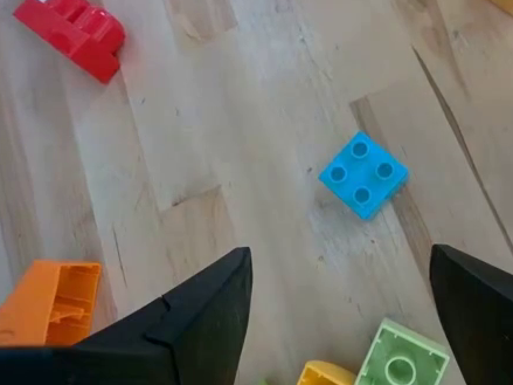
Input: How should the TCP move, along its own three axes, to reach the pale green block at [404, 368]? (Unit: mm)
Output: right 30 millimetres, down 72 millimetres, forward 36 millimetres
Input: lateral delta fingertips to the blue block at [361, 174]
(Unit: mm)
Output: right 13 millimetres
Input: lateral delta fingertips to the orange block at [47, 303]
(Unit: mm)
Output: left 157 millimetres
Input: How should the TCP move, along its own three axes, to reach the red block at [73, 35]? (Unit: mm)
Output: left 160 millimetres, up 71 millimetres, forward 161 millimetres
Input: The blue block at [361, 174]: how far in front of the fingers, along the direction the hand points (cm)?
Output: 8.2 centimetres
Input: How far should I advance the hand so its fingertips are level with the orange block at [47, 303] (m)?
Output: 0.079 metres
